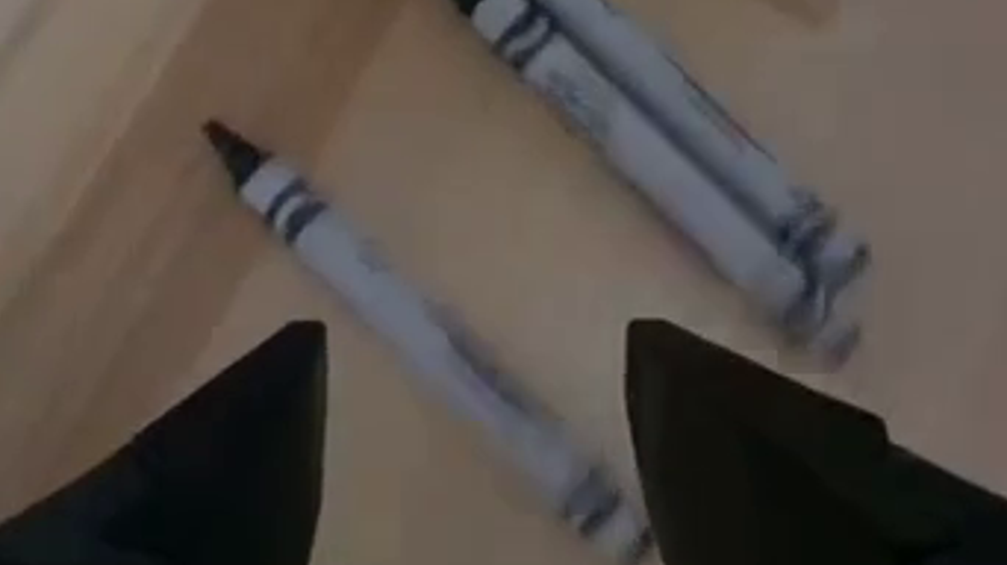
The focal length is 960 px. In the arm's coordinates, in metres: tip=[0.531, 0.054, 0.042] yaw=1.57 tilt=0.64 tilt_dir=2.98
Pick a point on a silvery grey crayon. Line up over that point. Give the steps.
Silvery grey crayon: at (454, 369)
Going straight down, the gripper lands at: (449, 398)
Gap right in the image ≈ 0.001 m
Gap up in the image ≈ 0.004 m
Image right, in the arm's axes = (cos(yaw), sin(yaw)) = (cos(1.57), sin(1.57)) = (0.001, 1.000)
Image up, in the arm's axes = (-sin(yaw), cos(yaw)) = (-1.000, 0.001)
Move = gap right × image right + gap up × image up = 0.001 × (0.001, 1.000) + 0.004 × (-1.000, 0.001) = (-0.004, 0.001) m
Target = tip + move = (0.531, 0.054) + (-0.004, 0.001) = (0.527, 0.055) m
Length of the move = √((-0.004)² + 0.001²) = 0.004 m
Lined up already (within 0.02 m)? 0.004 < 0.02, so yes
